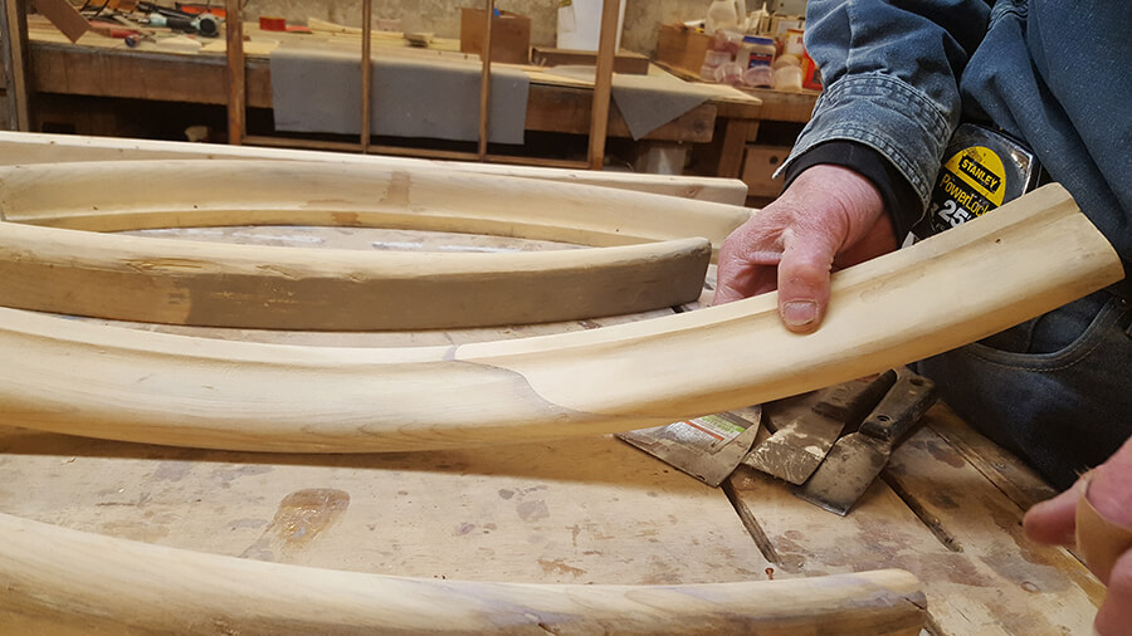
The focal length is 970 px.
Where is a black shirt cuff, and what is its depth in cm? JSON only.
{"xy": [872, 171], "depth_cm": 73.2}
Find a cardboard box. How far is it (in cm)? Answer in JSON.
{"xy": [501, 35], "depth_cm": 210.1}
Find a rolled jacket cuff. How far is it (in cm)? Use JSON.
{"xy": [882, 126], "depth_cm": 74.6}
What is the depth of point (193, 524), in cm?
58.4
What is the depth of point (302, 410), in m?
0.63
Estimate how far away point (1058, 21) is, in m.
0.70
